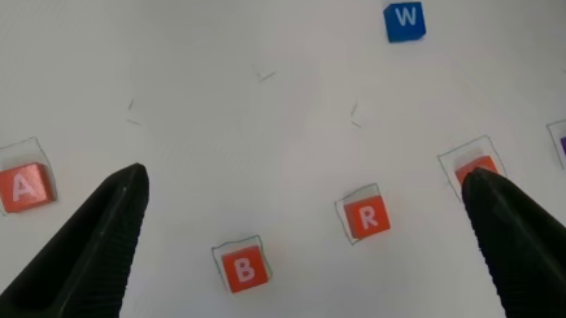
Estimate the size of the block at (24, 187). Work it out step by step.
Real size ≈ 3.1 cm
Edge pixels: (18, 166), (30, 208)
Size in pixels = √((30 − 18)² + (208 − 166)²) = 44 px
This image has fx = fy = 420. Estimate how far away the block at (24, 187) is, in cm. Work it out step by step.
Depth = focal length × real size / size in pixels = 420 × 3.1 / 44 = 29.6 cm
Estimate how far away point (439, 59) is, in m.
0.382
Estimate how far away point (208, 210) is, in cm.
33.4
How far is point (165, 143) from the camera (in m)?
0.331
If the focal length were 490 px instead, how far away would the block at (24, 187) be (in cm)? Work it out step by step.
Depth = focal length × real size / size in pixels = 490 × 3.1 / 44 = 34.5 cm
